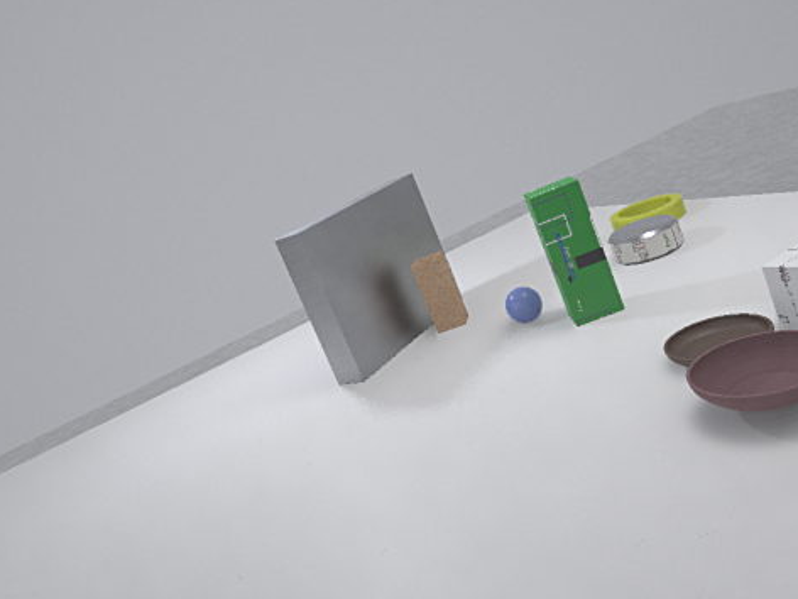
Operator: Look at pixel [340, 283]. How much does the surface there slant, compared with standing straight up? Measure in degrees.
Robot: 0 deg
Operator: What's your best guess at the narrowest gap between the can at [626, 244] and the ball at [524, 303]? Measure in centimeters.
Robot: 13 cm
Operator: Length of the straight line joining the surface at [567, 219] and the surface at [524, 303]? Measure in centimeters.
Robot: 12 cm
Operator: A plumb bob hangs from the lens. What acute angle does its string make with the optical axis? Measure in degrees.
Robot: 77 deg
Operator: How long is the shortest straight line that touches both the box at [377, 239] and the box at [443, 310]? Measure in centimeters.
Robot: 2 cm
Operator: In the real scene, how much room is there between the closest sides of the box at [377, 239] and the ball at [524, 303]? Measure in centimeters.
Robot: 15 cm
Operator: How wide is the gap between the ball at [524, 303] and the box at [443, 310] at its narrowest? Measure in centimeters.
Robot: 9 cm
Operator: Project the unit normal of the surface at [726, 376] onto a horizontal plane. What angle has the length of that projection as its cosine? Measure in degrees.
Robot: 54 deg
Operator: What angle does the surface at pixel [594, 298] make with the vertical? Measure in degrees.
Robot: 0 deg
